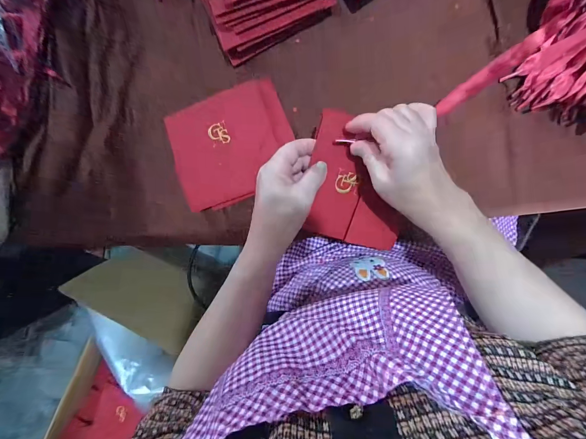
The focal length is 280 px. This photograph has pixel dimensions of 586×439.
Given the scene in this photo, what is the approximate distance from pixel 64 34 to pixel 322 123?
0.42m

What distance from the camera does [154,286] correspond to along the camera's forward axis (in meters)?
0.79

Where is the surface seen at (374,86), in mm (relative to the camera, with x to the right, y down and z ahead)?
(109, -179, 381)

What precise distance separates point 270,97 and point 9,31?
0.36 m

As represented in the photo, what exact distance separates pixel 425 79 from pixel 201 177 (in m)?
0.32

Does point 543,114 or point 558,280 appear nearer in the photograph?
point 543,114

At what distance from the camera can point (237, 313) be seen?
303mm

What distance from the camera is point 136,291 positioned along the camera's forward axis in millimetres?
750

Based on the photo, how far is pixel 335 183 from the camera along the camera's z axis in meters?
0.33

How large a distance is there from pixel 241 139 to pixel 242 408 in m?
0.30

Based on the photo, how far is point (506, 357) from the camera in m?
0.20

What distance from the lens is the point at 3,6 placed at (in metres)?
0.37

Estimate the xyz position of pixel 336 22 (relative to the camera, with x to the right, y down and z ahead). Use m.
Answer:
(0.058, -0.262, 0.375)

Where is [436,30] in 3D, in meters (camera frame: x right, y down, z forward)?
(0.183, -0.242, 0.360)

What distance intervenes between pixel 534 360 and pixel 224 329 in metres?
0.26

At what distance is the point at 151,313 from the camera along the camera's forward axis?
31.17 inches

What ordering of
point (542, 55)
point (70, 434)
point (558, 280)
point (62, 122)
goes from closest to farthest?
1. point (542, 55)
2. point (62, 122)
3. point (70, 434)
4. point (558, 280)

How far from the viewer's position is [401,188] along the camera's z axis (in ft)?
0.90

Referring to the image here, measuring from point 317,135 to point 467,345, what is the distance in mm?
232

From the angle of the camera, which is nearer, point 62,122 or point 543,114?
point 543,114

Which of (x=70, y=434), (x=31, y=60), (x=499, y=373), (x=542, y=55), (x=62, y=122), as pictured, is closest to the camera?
(x=499, y=373)

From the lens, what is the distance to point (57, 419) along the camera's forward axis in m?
0.71
